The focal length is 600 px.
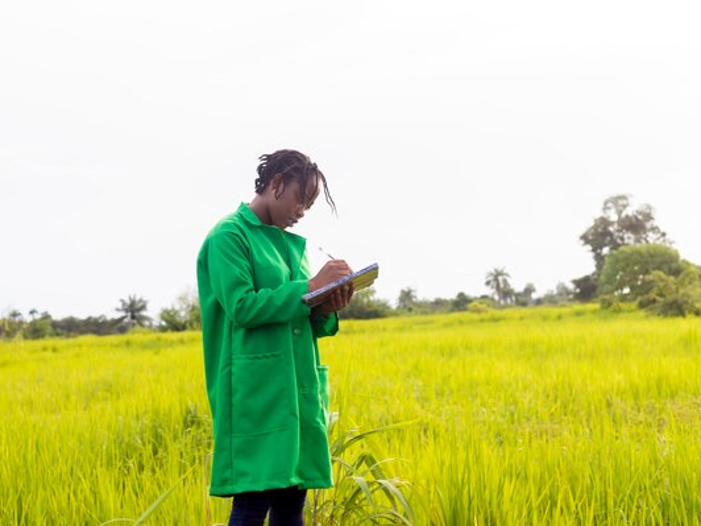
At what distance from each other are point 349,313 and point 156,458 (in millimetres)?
29514

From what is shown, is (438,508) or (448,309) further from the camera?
(448,309)

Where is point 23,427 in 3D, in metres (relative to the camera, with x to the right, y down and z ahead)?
(-1.95, 0.98, 3.49)

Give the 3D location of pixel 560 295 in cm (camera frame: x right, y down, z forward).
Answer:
(1949, 307, 5646)

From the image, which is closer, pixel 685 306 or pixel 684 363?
pixel 684 363

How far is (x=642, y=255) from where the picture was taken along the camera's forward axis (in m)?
27.4

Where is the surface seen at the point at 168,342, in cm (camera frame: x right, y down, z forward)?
(-461, 200, 1498)

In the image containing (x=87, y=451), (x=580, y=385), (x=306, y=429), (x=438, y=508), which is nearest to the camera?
(x=306, y=429)

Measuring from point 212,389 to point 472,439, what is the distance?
1.27 metres

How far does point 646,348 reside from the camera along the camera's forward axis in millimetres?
7190

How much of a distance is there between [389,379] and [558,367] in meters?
1.70

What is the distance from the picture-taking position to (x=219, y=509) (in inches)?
88.9

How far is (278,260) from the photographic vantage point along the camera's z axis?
1.66m

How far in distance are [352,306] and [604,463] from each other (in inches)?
1200

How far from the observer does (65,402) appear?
5182 millimetres

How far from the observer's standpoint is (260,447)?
4.90ft

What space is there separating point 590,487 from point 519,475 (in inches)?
10.5

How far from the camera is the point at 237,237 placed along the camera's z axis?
61.1 inches

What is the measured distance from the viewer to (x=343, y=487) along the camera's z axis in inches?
83.9

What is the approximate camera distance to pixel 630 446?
8.68 ft

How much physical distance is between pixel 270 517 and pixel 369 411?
95.1 inches

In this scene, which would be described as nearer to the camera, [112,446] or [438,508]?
[438,508]

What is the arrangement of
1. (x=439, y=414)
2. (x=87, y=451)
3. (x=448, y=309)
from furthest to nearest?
(x=448, y=309)
(x=439, y=414)
(x=87, y=451)
